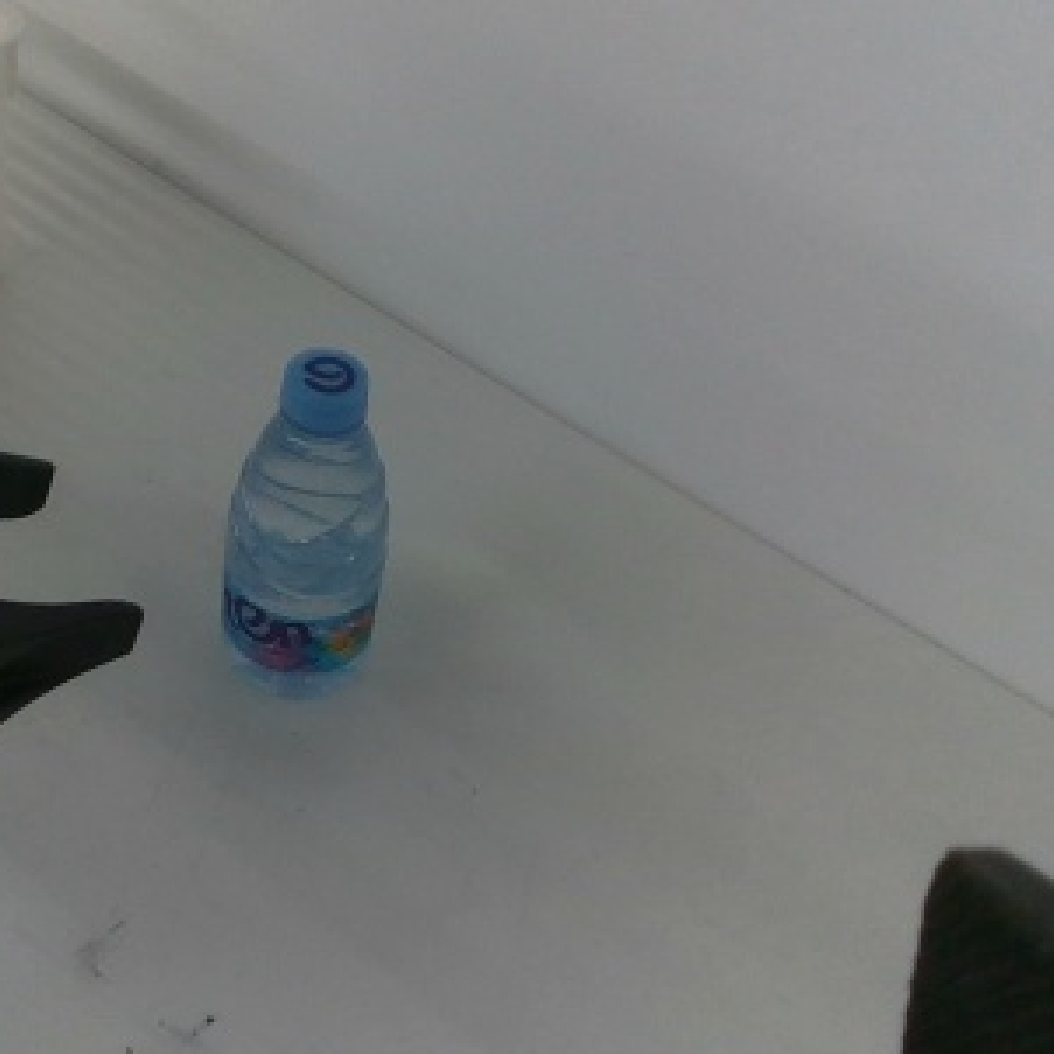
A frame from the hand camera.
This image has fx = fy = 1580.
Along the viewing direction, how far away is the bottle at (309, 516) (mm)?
584 mm.
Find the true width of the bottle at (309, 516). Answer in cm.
5.9 cm.
